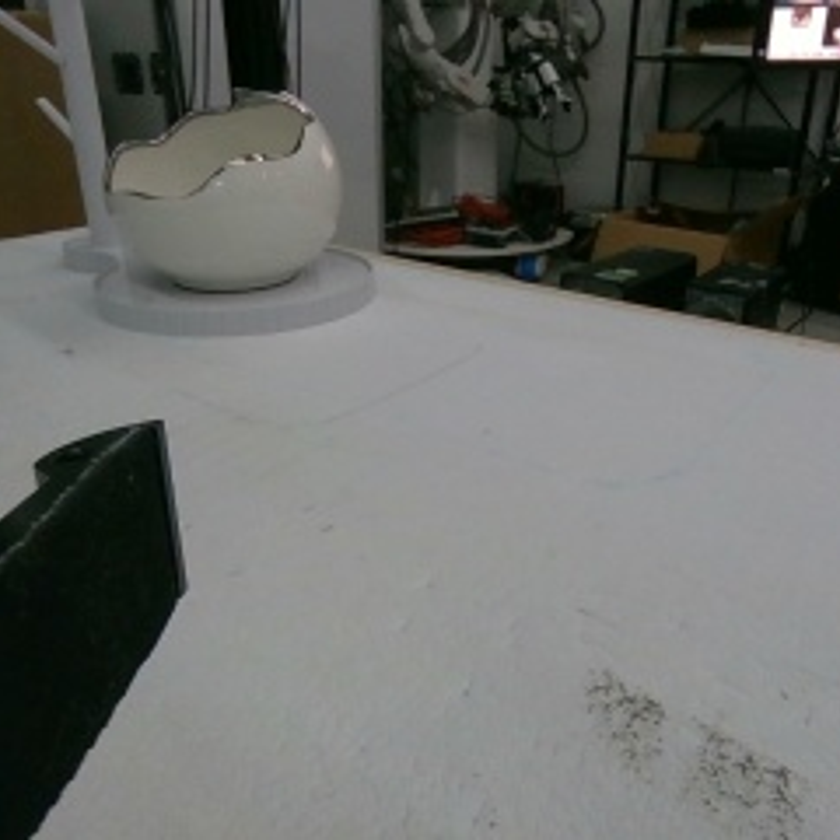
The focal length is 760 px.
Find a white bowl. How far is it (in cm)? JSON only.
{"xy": [225, 190], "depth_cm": 38.2}
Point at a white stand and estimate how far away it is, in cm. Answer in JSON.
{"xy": [89, 253], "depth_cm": 52.8}
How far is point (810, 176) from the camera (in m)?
2.45
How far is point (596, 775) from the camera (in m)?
0.15
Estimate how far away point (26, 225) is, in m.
1.22
